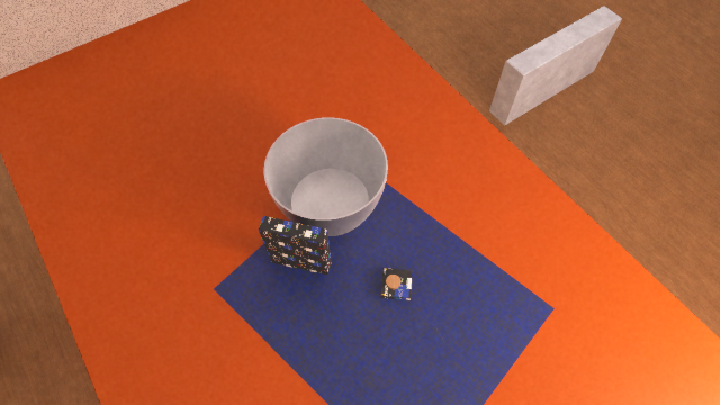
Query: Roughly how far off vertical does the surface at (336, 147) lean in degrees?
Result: about 16 degrees
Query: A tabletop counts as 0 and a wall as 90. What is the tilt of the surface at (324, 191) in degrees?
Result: about 0 degrees
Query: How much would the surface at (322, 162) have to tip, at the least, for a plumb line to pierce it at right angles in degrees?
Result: about 68 degrees
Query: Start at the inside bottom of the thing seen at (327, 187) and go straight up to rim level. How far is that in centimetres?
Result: about 13.8 cm
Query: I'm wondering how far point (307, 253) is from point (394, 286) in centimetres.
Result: about 18.8 cm
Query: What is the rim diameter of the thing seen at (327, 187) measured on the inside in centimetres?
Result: about 24.3 cm
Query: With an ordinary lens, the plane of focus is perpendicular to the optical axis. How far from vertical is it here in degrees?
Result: about 60 degrees
